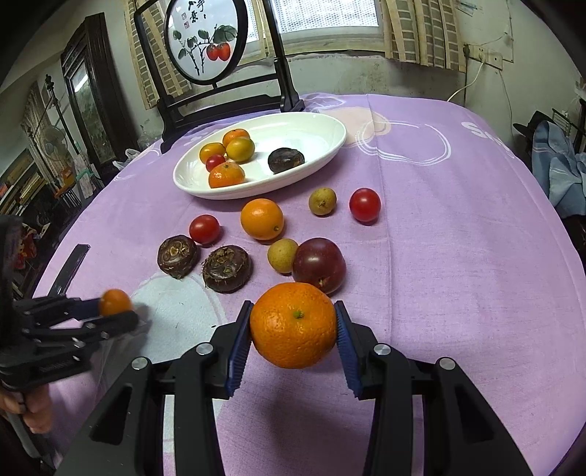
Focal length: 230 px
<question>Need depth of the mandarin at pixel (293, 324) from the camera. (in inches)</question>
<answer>3.7 inches</answer>
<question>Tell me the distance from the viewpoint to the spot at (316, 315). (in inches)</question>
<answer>3.9 inches</answer>
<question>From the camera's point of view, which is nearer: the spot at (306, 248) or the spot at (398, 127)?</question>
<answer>the spot at (306, 248)</answer>
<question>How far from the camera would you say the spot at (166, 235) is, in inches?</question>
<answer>9.6 inches</answer>
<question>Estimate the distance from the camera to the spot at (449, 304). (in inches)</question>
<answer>5.2 inches</answer>
